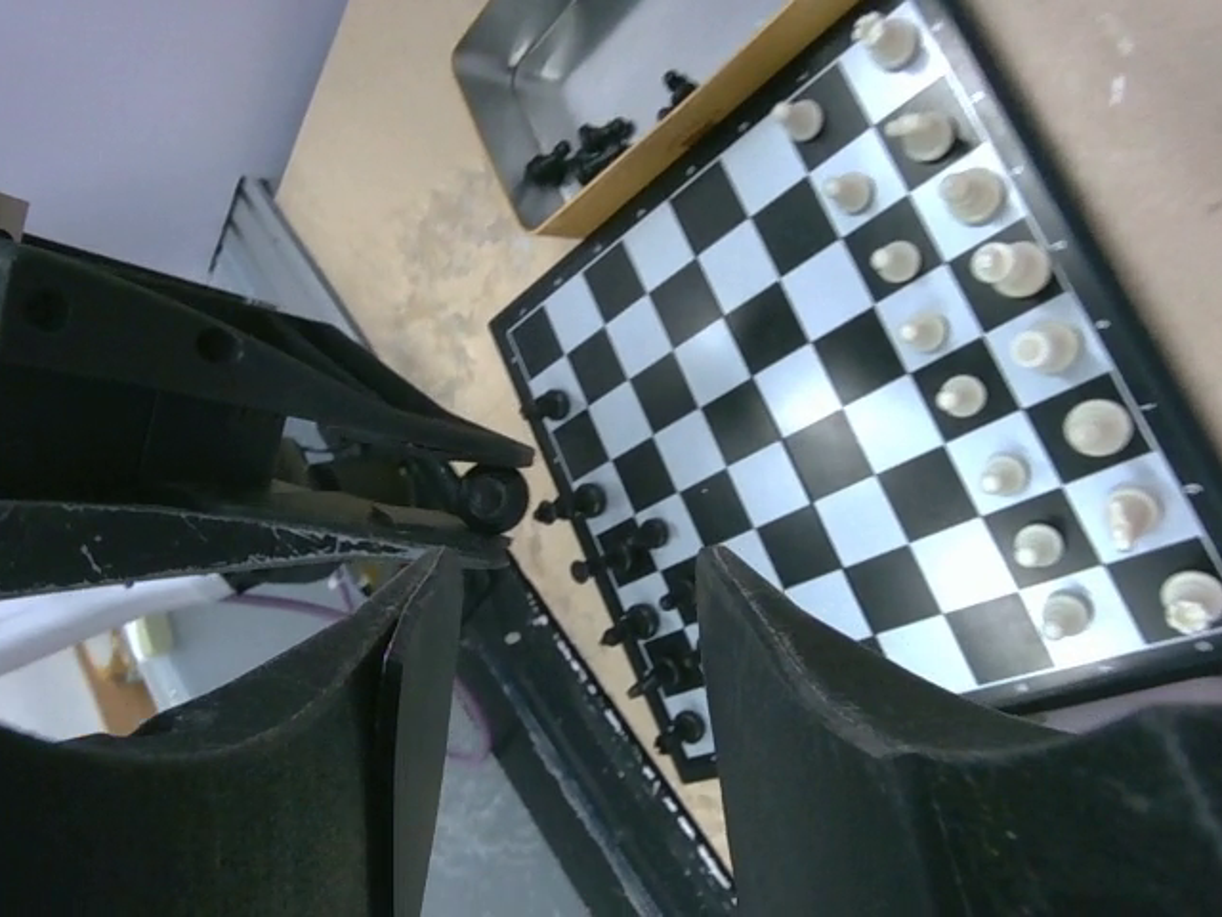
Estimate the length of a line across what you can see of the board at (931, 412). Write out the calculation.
Actual span ~ 27.9 cm
Edges: (601, 595), (1129, 303)
Span in the image = sqrt((1129 - 601)**2 + (595 - 303)**2) = 603 px
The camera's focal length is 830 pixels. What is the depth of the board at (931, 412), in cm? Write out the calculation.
Distance from the camera = focal length * actual span / span in the image = 830 * 27.9 / 603 = 38.4 cm
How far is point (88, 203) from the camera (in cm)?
59.9
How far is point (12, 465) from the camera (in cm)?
17.0
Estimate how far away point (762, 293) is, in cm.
36.9
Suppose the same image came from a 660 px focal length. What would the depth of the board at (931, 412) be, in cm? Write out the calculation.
Distance from the camera = focal length * actual span / span in the image = 660 * 27.9 / 603 = 30.5 cm
